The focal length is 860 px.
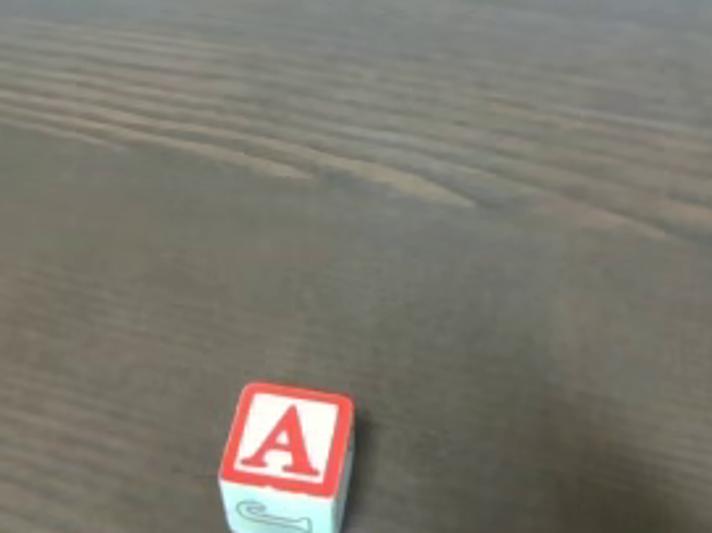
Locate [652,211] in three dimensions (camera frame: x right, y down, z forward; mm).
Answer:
(110, -21, 320)

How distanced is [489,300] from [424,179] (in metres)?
0.063

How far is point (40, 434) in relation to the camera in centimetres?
25.5

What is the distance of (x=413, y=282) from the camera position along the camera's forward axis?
0.296 m

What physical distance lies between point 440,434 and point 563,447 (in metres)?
0.036

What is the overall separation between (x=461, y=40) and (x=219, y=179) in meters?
0.139

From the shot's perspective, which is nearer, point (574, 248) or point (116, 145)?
point (574, 248)

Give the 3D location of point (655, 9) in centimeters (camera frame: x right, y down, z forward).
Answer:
(14.4, -12.4, 40.9)

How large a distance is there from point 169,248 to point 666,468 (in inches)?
7.03

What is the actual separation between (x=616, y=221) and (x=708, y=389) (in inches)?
2.89

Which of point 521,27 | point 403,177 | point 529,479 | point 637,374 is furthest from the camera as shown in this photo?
point 521,27

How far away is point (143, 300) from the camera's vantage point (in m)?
0.289

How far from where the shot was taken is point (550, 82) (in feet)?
1.217

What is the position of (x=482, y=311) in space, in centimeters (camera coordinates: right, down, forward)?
(4.2, 1.5, 28.8)

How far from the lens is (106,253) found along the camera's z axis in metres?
0.304

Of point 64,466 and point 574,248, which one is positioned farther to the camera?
point 574,248

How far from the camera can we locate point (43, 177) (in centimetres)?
33.0

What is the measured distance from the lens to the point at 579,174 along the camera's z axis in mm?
333

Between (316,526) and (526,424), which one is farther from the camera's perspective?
(526,424)

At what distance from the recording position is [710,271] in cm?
30.0

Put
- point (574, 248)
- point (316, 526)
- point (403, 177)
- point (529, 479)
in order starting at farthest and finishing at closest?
point (403, 177)
point (574, 248)
point (529, 479)
point (316, 526)

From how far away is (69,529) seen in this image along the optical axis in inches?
9.30

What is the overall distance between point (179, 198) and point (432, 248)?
9.7 centimetres
